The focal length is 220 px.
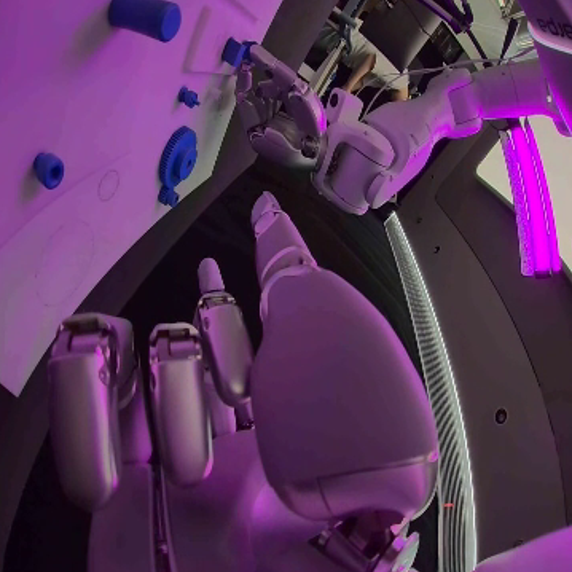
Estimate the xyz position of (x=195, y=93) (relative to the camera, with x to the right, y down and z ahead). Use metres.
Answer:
(-0.085, -0.154, 0.168)

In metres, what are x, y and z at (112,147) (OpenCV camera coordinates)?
(-0.129, -0.087, 0.117)

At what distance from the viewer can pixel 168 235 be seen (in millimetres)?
331

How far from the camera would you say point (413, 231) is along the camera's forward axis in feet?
7.18

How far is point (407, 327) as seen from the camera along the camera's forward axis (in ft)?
5.07

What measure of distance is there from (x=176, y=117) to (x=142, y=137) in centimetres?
4.8

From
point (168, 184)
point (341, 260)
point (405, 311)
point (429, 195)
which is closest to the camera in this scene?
point (168, 184)

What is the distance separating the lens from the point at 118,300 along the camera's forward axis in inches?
9.58

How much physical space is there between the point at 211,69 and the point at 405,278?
7.179 ft

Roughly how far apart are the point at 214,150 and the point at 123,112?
0.23m

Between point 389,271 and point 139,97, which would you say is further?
point 389,271

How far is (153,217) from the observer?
0.793ft

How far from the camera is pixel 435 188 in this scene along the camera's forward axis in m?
2.13

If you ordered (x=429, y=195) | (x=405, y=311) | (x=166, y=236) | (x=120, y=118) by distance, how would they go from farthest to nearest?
1. (x=429, y=195)
2. (x=405, y=311)
3. (x=166, y=236)
4. (x=120, y=118)

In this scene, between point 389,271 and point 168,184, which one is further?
point 389,271

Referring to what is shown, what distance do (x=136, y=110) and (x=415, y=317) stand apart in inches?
78.64

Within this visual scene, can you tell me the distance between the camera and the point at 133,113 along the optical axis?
0.12 metres

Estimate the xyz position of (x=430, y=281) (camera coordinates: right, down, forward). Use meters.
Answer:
(1.375, -0.052, 1.787)

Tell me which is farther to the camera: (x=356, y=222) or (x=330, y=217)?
(x=356, y=222)

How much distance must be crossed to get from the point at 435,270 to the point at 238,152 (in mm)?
2029

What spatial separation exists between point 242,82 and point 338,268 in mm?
1099

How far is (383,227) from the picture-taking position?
2390 millimetres

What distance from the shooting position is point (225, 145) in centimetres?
38.1
